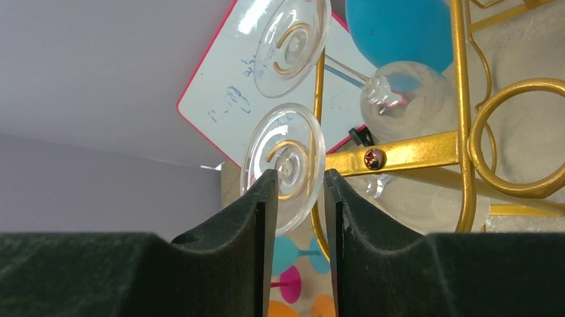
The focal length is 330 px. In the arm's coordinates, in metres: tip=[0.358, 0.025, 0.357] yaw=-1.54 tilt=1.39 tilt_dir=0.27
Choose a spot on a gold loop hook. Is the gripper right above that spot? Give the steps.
Gold loop hook: at (539, 189)
Where the gripper would land: (306, 175)
Gap right in the picture ~ 0.084 m
Gap up in the picture ~ -0.020 m
Picture right, in the arm's axes = (cos(yaw), sin(yaw)) = (cos(-1.54), sin(-1.54)) = (0.031, -1.000)
Picture up, in the arm's axes = (-sin(yaw), cos(yaw)) = (1.000, 0.031)
Move = gap right * picture right + gap up * picture up = 0.084 * (0.031, -1.000) + (-0.020) * (1.000, 0.031) = (-0.017, -0.085) m
Target = tip + move = (0.358, 0.025) + (-0.017, -0.085) = (0.341, -0.060) m
Length of the move = sqrt((-0.017)**2 + (-0.085)**2) = 0.087 m
Lined up (within 0.02 m)? 0.087 >= 0.02, so no
